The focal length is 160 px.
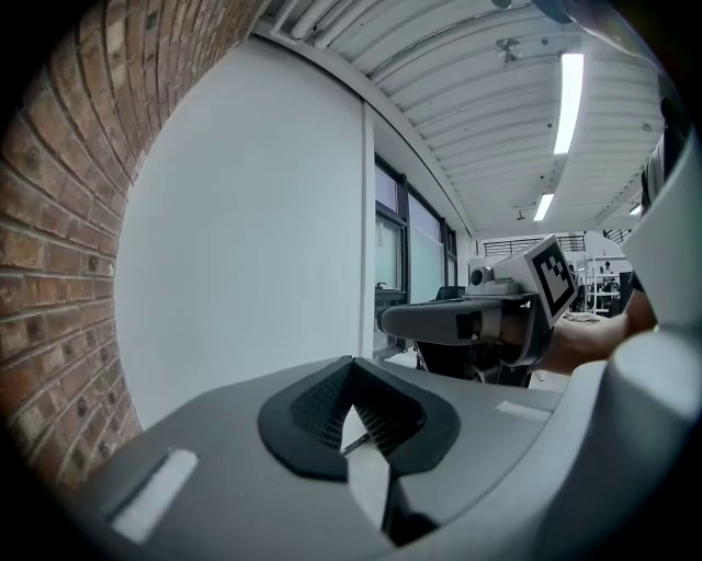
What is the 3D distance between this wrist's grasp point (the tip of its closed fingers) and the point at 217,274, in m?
0.582

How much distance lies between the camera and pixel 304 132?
677mm

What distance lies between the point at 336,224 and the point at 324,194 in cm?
16.1

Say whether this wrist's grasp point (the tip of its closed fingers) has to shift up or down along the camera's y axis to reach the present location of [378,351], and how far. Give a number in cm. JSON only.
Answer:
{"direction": "down", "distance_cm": 74.7}

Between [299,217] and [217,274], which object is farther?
[299,217]

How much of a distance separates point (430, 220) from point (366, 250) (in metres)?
2.464

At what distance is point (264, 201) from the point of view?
1.889 feet

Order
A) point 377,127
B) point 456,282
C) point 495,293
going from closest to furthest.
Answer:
point 495,293 → point 377,127 → point 456,282

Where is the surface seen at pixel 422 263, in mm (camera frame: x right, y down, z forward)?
(1085, -210, 2366)

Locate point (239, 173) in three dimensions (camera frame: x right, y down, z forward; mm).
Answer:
(-422, -396, 499)

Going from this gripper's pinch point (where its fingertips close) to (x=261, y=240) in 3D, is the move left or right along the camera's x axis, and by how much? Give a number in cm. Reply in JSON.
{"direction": "left", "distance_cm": 34.4}

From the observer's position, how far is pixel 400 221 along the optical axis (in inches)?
69.02

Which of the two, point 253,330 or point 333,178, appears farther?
point 333,178

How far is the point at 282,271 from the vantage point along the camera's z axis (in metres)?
0.630

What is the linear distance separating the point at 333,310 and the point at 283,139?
86.1cm

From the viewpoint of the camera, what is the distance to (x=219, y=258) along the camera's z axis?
473 mm

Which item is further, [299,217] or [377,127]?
[377,127]

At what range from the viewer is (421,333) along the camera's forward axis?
123 millimetres

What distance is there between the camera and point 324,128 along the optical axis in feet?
2.496

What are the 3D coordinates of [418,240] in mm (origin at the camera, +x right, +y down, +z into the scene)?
(991, -541, 2288)

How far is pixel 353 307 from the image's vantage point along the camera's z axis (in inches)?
34.95

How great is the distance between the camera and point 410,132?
1.411 metres

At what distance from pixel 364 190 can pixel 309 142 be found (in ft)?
1.385

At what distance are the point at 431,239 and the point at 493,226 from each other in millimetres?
2991

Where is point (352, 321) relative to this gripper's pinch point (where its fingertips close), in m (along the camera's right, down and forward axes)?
(0.003, 0.187, 0.768)

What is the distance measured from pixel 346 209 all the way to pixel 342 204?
35 millimetres

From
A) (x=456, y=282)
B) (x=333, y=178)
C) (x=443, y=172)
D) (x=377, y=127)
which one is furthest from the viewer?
(x=456, y=282)
